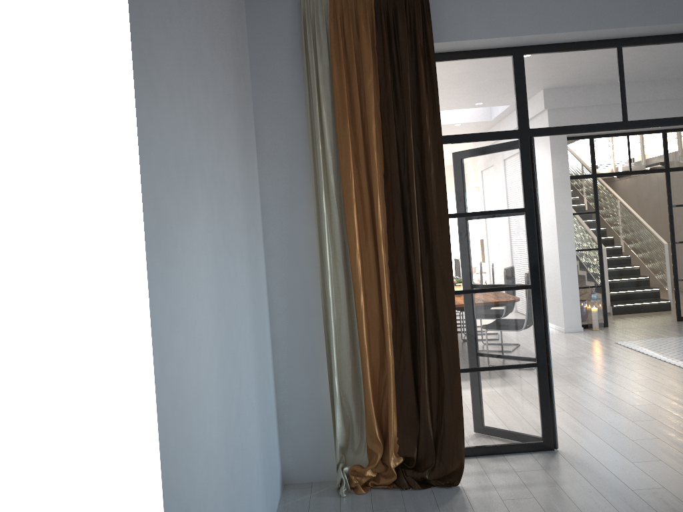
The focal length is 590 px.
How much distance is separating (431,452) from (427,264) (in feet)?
3.70

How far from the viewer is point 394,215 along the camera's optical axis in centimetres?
363

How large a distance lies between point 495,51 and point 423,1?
0.65 meters

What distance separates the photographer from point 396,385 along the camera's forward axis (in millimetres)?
3630

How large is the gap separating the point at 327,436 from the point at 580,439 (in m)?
1.79

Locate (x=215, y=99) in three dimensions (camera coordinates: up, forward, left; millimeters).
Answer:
(610, 2546, 544)

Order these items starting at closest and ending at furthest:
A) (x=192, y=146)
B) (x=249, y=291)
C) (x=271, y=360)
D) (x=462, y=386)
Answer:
(x=192, y=146) → (x=249, y=291) → (x=271, y=360) → (x=462, y=386)

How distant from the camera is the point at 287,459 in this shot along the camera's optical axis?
12.2 feet

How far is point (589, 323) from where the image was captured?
26.9ft

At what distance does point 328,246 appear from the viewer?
3626 millimetres

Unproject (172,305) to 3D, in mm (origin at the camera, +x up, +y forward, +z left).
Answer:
(-187, 1693, 484)

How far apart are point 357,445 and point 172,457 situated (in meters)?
2.27

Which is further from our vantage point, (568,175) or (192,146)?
(568,175)

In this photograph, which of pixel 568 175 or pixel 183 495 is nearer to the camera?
pixel 183 495

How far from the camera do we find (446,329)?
3535 mm

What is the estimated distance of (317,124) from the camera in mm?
3650

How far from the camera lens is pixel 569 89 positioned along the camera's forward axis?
3945 mm

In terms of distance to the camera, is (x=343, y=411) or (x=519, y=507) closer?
(x=519, y=507)

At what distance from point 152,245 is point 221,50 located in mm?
1539

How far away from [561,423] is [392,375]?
5.66ft

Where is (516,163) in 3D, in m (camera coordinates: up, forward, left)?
(0.52, 3.95, -1.17)

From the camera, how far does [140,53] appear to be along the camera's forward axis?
5.20 ft

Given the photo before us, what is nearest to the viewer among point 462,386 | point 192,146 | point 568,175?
point 192,146
